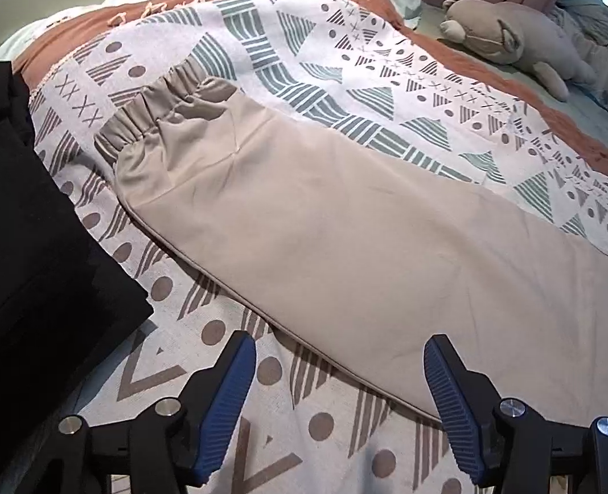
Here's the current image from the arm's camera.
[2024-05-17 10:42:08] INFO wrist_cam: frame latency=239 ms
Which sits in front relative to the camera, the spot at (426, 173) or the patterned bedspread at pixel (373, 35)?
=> the spot at (426, 173)
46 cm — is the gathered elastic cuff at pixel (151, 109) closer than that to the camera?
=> yes
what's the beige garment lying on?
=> It's lying on a white cover with green and brown geometric patterns.
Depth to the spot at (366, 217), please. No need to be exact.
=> 28 cm
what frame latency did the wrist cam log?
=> 239 ms
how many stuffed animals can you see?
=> There is one, in the top right corner.
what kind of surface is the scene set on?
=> a bed with a patterned cover
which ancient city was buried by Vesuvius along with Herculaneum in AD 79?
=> Pompeii
